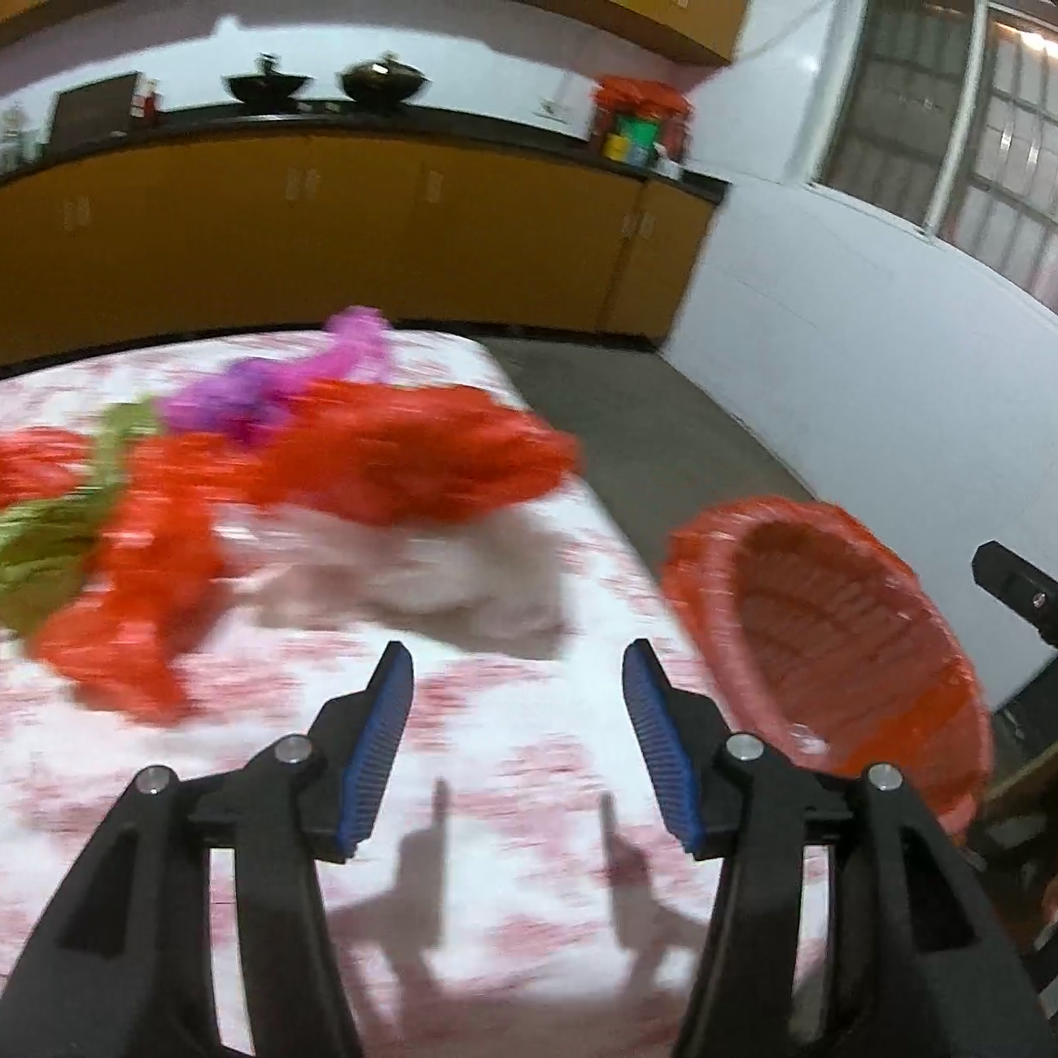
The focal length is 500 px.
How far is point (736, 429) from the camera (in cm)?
170.3
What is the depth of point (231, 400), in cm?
21.2
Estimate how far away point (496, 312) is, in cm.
167.5
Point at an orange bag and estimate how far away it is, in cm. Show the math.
Position in the image: (370, 453)
Edges: (415, 521), (420, 387)
Size in the image = sqrt((420 - 415)^2 + (521 - 387)^2) = 134 px
Real size: about 4.7 cm
Depth = focal length * real size / size in the image = 500 * 4.7 / 134 = 17.5 cm
